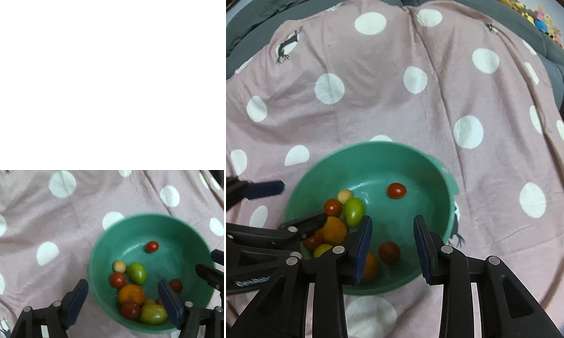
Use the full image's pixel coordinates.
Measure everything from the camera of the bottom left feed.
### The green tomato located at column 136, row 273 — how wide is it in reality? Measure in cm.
3.4

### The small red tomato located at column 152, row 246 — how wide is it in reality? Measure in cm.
3.4

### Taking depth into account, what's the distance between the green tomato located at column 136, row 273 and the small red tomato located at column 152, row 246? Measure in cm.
7.6

